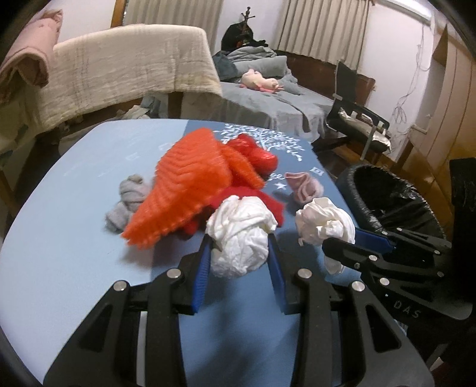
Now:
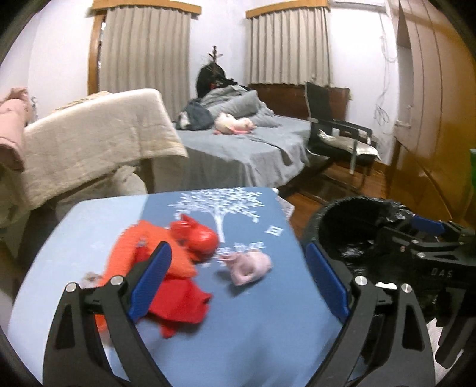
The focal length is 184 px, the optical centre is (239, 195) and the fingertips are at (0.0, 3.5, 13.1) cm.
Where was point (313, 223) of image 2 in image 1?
[346, 175]
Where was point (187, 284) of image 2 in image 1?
[256, 193]
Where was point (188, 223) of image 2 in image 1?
[248, 142]
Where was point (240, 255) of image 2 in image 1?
[306, 175]
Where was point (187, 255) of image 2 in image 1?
[252, 168]
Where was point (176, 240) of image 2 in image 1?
[239, 153]
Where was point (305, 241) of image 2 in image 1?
[341, 187]
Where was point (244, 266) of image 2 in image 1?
[309, 186]
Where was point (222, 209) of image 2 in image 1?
[268, 144]
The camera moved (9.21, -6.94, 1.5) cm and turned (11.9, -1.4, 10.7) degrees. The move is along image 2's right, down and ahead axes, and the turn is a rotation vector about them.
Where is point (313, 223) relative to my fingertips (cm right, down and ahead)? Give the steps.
In image 1: (346, 175)
Lens distortion: too large to triangulate
Depth by eye ~ 31.6 cm
Right of the camera ~ 13.6 cm
Down from the camera ~ 5.1 cm
Offset = (right, down, depth) - fingertips = (13.6, 5.1, 31.6) - (0.0, 3.5, 13.1) = (13.6, 1.6, 18.5) cm
Would the fingertips close on that exact spot? no
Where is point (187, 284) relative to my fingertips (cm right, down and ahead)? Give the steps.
In image 1: (256, 193)
Lens distortion: too large to triangulate
Depth by eye ~ 19.4 cm
Right of the camera ~ -6.2 cm
Down from the camera ~ 10.7 cm
Offset = (right, down, depth) - fingertips = (-6.2, 10.7, 19.4) - (0.0, 3.5, 13.1) = (-6.2, 7.2, 6.3) cm
Would the fingertips close on that exact spot? no
